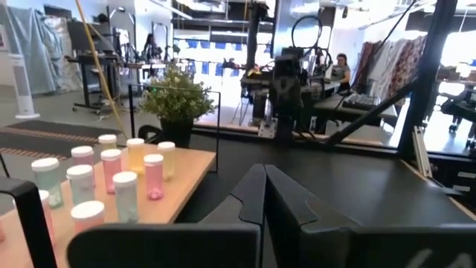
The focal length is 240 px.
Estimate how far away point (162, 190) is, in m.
0.35
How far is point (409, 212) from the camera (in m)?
0.43
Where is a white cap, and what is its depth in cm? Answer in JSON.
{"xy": [43, 164], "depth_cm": 29.8}
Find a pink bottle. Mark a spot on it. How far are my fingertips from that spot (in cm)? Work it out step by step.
Where the fingertips would meet: at (262, 178), depth ≈ 11.0 cm
Pink bottle: at (152, 159), depth ≈ 34.6 cm
Ahead = object depth − fingertip depth = 34.6 − 11.0 = 23.6 cm
Right of the fingertips ≈ -13.6 cm
Down from the fingertips ≈ 1.5 cm
Total distance = √(ahead² + right² + down²) = √(23.6² + (-13.6)² + 1.5²) = 27.3 cm
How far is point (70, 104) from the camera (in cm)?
404.7
